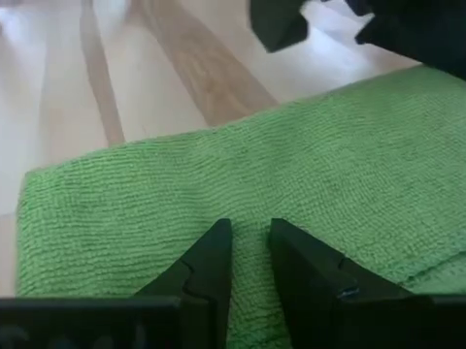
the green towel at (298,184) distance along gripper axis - 1.1 cm
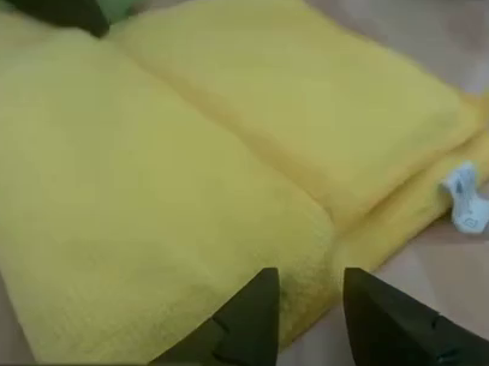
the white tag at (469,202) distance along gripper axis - 4.0 cm
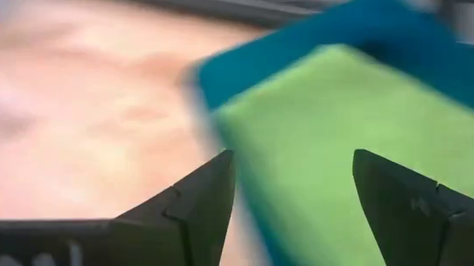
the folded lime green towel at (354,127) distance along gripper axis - 7.6 cm
